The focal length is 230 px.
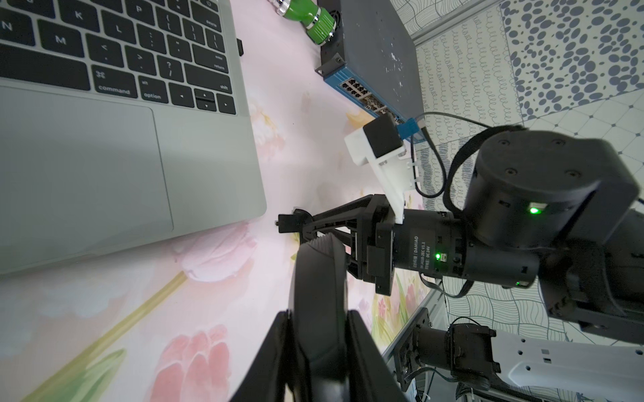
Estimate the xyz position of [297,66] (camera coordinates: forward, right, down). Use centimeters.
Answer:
(31.3, -2.9, -16.7)

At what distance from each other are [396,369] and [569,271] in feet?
1.127

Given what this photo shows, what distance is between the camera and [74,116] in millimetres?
133

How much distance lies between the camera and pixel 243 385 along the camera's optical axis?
6.0cm

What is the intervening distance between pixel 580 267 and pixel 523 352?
0.285 meters

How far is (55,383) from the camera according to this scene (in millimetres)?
119

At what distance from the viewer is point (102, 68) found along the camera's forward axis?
14.5 centimetres

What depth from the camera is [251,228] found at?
222mm

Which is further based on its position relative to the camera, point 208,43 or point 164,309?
point 208,43

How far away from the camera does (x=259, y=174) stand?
0.228m

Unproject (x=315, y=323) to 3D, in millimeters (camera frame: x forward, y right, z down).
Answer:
(74, -1, 39)

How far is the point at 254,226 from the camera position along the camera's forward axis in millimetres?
225

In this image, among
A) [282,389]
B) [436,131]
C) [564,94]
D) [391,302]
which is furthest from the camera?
[436,131]

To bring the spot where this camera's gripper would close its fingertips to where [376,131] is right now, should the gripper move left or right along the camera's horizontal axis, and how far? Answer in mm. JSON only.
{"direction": "right", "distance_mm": 51}

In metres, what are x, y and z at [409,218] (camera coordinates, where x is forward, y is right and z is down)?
(0.216, 0.087, 0.020)

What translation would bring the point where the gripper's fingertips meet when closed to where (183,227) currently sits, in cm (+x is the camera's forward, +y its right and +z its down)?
(7.3, -10.1, -2.8)

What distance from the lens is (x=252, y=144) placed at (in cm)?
22.6

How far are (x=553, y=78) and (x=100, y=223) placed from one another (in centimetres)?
90.0

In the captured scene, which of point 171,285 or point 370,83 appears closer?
point 171,285

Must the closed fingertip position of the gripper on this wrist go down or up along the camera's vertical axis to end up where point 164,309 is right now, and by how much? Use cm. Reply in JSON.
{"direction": "down", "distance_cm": 2.5}

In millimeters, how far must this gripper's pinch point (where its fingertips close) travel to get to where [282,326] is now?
19

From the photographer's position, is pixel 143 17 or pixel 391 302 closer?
pixel 143 17

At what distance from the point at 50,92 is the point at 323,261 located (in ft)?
0.578

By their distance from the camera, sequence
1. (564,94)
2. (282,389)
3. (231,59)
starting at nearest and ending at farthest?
(282,389)
(231,59)
(564,94)

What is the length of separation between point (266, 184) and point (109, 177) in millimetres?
128

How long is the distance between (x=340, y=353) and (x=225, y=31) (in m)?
0.264

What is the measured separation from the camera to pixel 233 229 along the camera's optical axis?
0.208 meters
